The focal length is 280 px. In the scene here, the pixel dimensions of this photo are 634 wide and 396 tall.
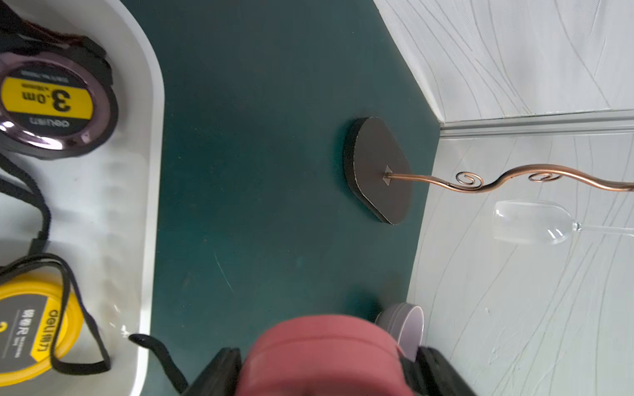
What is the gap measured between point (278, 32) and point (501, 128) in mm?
560

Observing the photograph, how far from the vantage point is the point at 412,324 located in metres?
0.496

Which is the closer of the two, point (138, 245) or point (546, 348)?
point (138, 245)

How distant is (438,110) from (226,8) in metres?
0.523

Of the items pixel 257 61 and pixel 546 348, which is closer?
pixel 257 61

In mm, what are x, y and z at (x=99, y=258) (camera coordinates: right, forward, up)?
(-150, 198, -39)

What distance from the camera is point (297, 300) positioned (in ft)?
1.141

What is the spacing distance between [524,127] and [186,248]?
27.29 inches

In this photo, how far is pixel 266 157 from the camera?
297 millimetres

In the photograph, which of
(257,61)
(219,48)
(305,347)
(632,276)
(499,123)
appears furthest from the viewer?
(499,123)

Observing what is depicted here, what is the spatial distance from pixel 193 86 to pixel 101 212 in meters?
0.114

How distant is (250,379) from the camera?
0.232 ft

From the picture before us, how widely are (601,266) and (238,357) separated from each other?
0.687m

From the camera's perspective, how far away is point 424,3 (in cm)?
41.8

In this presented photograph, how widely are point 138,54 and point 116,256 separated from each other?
12.0cm

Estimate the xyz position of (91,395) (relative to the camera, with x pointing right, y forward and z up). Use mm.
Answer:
(-138, 174, -114)

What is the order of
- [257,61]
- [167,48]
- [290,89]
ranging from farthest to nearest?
[290,89] > [257,61] > [167,48]

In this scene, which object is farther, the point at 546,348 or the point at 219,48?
the point at 546,348

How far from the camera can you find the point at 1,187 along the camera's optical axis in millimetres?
164

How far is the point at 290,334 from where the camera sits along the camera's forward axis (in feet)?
0.252

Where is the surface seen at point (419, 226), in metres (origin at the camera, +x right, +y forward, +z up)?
(0.235, 0.624, -0.061)

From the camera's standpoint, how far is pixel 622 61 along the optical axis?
41.6 cm

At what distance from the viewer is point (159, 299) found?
0.232 meters
